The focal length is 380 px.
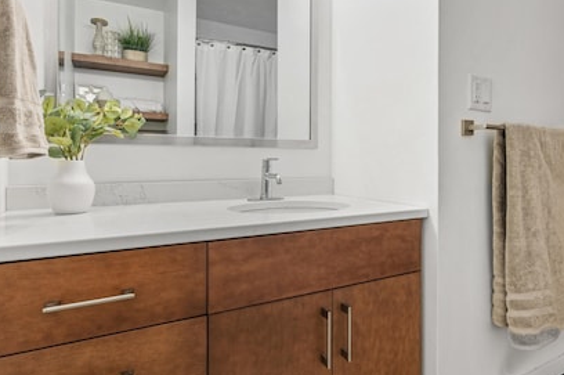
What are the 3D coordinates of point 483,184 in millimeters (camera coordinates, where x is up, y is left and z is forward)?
(9, -718, 1327)

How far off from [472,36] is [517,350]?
1183 mm

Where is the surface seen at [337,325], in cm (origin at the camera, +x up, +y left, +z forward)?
(-40, -16, 109)

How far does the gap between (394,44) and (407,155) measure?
0.41 m

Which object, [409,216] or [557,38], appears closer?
[409,216]

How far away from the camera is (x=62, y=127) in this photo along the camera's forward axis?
1098 millimetres

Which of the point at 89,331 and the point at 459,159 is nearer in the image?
the point at 89,331

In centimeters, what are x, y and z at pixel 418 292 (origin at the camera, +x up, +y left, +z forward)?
(-35, -45, 124)

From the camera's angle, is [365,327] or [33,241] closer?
[33,241]

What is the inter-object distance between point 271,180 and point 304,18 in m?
0.76

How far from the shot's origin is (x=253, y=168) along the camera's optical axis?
161cm

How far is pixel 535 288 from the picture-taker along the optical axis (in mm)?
1320

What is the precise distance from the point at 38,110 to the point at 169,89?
24.1 inches

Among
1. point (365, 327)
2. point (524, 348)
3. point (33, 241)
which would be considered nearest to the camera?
point (33, 241)

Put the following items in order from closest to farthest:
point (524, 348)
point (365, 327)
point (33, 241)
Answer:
point (33, 241) → point (365, 327) → point (524, 348)

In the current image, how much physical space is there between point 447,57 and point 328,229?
69 centimetres

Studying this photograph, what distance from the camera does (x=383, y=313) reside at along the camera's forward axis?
1.17m

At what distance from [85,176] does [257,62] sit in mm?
857

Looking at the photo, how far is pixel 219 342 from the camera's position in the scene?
0.91m

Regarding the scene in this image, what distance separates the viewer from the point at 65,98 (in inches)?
51.4

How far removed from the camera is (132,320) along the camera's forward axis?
2.68 ft

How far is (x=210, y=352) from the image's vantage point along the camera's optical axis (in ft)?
2.96

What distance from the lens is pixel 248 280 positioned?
3.10 ft
